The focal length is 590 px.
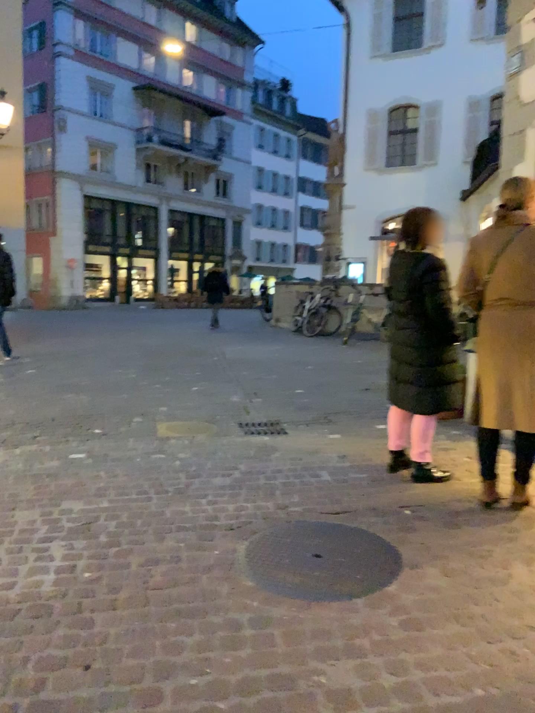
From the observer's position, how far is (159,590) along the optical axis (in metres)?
2.34

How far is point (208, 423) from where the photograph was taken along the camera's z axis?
15.9ft

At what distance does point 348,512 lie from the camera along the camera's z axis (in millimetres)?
3107

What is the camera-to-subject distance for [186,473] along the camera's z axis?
369 cm

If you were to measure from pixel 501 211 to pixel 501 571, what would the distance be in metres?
1.75

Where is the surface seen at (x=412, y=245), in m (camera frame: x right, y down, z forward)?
(0.84, -0.59, 3.40)

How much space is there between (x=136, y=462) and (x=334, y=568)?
5.87 ft

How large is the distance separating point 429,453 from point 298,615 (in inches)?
77.3

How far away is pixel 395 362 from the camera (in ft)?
11.6

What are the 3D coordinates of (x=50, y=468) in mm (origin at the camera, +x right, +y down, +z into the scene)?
(-1372, 757, 3766)

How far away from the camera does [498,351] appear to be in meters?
2.97

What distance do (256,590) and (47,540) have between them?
1.07m

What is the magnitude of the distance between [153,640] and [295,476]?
176 centimetres

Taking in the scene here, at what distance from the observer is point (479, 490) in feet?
11.0

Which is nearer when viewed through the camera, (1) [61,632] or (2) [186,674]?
(2) [186,674]

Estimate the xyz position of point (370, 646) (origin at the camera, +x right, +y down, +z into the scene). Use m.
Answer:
(0.35, 0.99, 1.98)

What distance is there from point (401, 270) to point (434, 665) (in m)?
2.18

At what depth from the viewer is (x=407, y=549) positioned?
2686 mm

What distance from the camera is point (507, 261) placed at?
2.95 m
